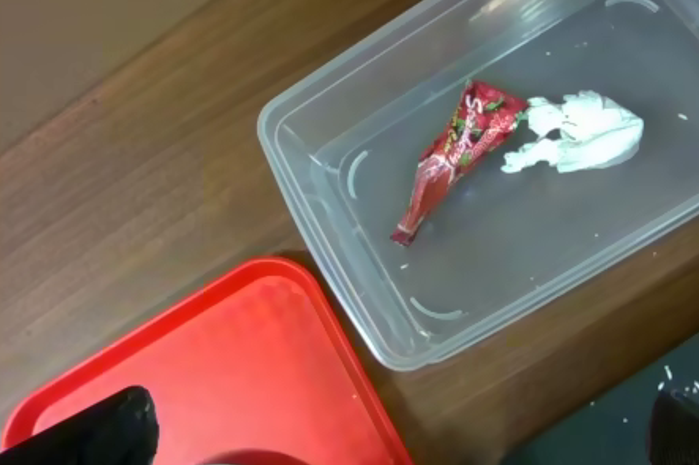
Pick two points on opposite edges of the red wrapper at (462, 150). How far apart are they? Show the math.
Physical size ≈ 13.3 cm
Edges: (403, 244), (501, 90)
Apparent size = √((501 − 403)² + (244 − 90)²) = 183 px
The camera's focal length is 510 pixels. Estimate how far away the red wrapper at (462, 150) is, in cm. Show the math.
Depth = focal length × physical size / apparent size = 510 × 13.3 / 183 = 37.1 cm
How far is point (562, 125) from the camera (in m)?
0.357
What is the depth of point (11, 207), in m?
0.467
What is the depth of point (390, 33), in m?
0.314
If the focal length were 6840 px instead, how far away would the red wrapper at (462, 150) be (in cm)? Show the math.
Depth = focal length × physical size / apparent size = 6840 × 13.3 / 183 = 497.1 cm
